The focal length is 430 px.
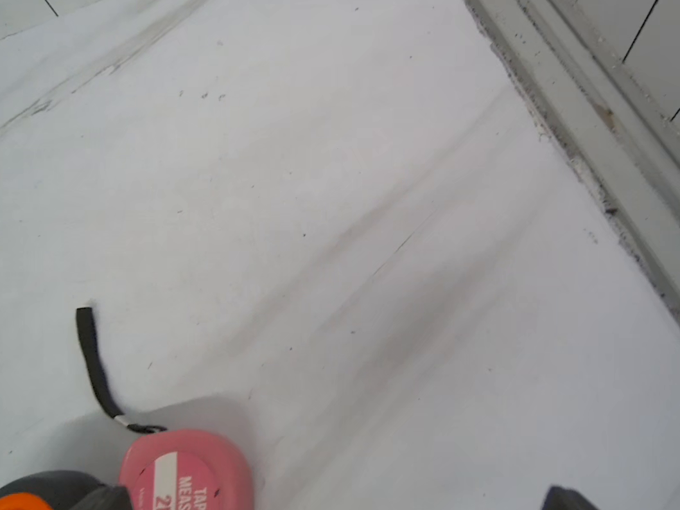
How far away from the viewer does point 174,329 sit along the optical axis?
23.2 centimetres

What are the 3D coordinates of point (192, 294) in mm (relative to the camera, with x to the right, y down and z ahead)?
(-82, 21, 240)

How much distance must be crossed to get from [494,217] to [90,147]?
266 mm

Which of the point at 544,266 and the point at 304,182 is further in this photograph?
the point at 304,182

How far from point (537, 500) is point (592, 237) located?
122 mm

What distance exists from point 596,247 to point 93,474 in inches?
10.69

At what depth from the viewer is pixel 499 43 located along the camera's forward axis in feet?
0.935

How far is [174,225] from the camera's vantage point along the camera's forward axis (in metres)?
0.260

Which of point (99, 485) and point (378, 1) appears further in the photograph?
point (378, 1)

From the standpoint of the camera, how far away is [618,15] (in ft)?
0.930

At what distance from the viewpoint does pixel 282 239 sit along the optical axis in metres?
0.246

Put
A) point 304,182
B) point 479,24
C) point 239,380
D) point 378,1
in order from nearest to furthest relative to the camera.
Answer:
point 239,380
point 304,182
point 479,24
point 378,1

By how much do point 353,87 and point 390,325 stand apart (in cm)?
15.2

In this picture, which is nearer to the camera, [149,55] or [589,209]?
[589,209]

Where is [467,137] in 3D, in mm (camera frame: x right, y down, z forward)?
(75, -64, 257)

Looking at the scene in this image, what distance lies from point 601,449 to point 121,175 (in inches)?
11.82

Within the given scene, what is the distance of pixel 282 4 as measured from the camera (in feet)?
1.074

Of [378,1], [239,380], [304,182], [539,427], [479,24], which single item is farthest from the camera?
[378,1]

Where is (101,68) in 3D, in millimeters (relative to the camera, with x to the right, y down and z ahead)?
(-180, -131, 327)

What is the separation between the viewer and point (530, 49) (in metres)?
0.280

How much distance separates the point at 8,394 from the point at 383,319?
8.12 inches

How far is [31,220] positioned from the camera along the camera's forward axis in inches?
10.89

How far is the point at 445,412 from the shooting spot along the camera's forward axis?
19.8cm
